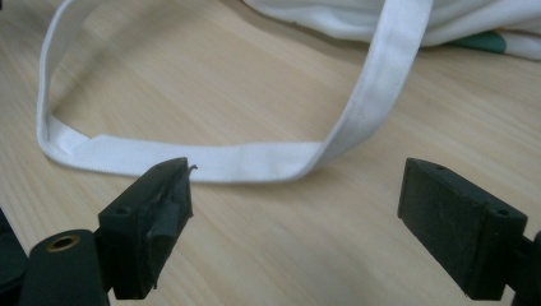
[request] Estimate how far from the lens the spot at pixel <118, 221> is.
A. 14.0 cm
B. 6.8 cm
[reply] B
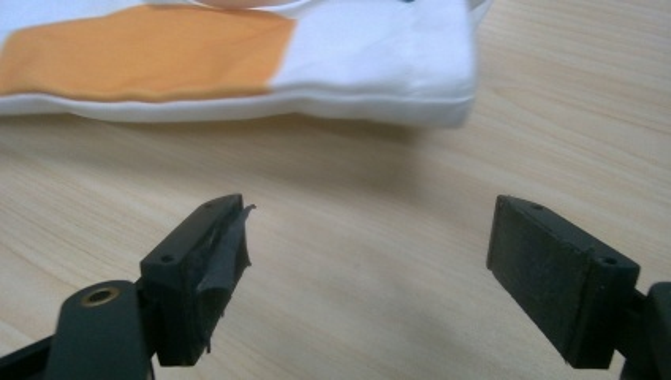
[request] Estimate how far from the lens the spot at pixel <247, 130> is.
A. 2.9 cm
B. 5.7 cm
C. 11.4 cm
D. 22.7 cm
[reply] D
